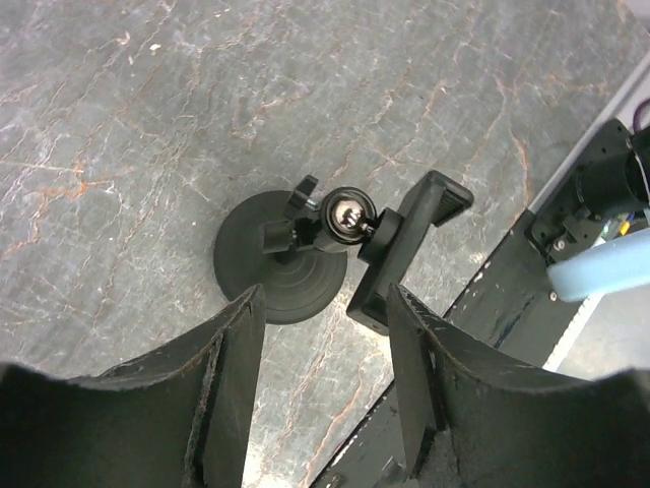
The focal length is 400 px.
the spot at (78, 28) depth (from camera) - 32.1 centimetres
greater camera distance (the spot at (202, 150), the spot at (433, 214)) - the spot at (202, 150)
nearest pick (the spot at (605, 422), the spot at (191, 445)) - the spot at (605, 422)
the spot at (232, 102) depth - 34.8 centimetres
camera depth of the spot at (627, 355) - 43.1 centimetres
